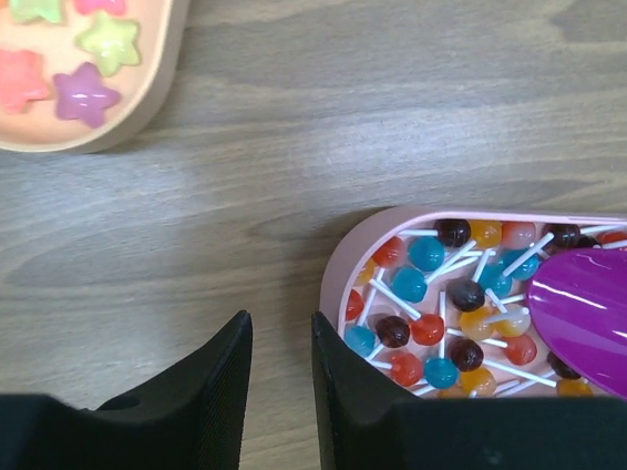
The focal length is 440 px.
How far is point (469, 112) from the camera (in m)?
0.185
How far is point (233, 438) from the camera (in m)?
0.105
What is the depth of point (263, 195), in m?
0.177
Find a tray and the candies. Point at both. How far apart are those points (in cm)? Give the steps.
Tray: at (330, 285), depth ~ 17.3 cm
Candies: at (427, 255), depth ~ 17.8 cm
Difference across the image ~ 4.2 cm
Depth difference = 17.8 - 17.3 = 0.5 cm
Total distance = sqrt(difference across the image**2 + depth difference**2) = sqrt(4.2**2 + 0.5**2) = 4.2 cm
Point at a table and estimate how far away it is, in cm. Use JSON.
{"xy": [274, 161], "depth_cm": 17.5}
